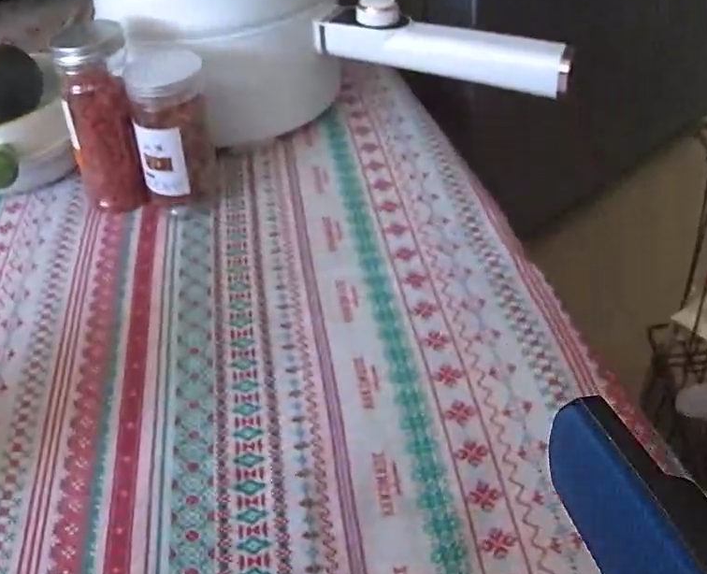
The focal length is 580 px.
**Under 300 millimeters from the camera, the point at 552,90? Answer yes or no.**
No.

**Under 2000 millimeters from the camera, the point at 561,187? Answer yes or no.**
Yes.

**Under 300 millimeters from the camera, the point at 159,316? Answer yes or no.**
No.

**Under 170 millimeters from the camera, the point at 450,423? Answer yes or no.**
No.

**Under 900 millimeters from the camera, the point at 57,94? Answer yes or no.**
Yes.

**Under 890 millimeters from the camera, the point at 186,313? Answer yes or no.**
Yes.

